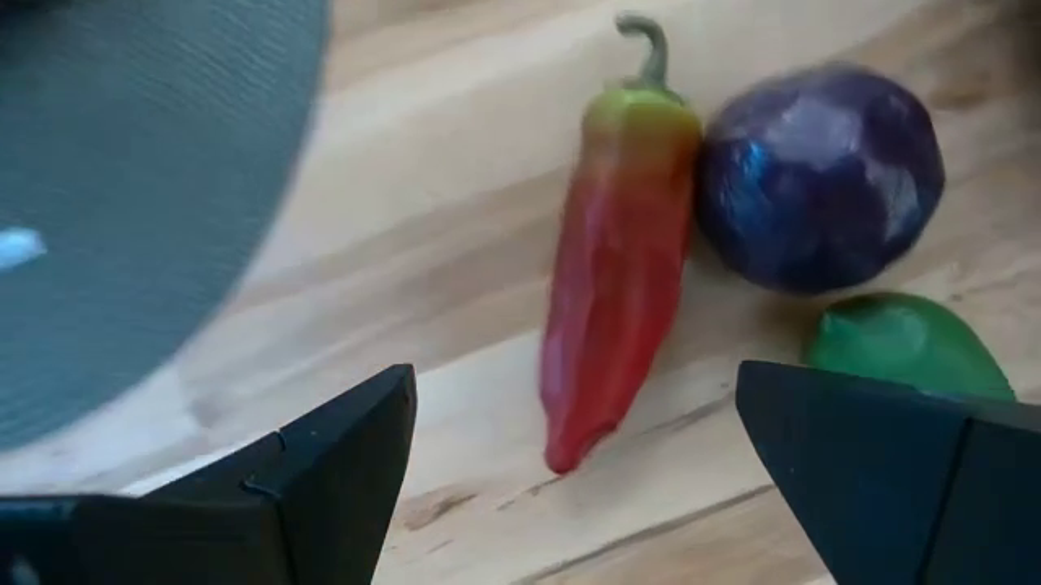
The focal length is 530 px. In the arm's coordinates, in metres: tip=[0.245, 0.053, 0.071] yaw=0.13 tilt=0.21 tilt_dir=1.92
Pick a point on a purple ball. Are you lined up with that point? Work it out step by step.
Purple ball: at (818, 176)
Where the gripper would land: (572, 325)
Offset right in the picture ~ 0.062 m
Offset up in the picture ~ 0.044 m
Picture right, in the arm's axes = (cos(yaw), sin(yaw)) = (cos(0.13), sin(0.13)) = (0.992, 0.130)
Picture up, in the arm's axes = (-sin(yaw), cos(yaw)) = (-0.130, 0.992)
Move = offset right * picture right + offset up * picture up = 0.062 * (0.992, 0.130) + 0.044 * (-0.130, 0.992) = (0.056, 0.052) m
New position = tip + move = (0.245, 0.053) + (0.056, 0.052) = (0.301, 0.105) m
Length of the move = sqrt(0.056**2 + 0.052**2) = 0.076 m
Lined up (within 0.02 m)? 0.076 >= 0.02, so no
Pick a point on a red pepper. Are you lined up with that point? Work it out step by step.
Red pepper: at (610, 278)
Where the gripper would land: (572, 325)
Offset right in the picture ~ 0.011 m
Offset up in the picture ~ 0.015 m
Picture right, in the arm's axes = (cos(yaw), sin(yaw)) = (cos(0.13), sin(0.13)) = (0.992, 0.130)
Picture up, in the arm's axes = (-sin(yaw), cos(yaw)) = (-0.130, 0.992)
Move = offset right * picture right + offset up * picture up = 0.011 * (0.992, 0.130) + 0.015 * (-0.130, 0.992) = (0.009, 0.016) m
New position = tip + move = (0.245, 0.053) + (0.009, 0.016) = (0.254, 0.069) m
Length of the move = sqrt(0.009**2 + 0.016**2) = 0.018 m
Lined up (within 0.02 m)? 0.018 < 0.02, so yes
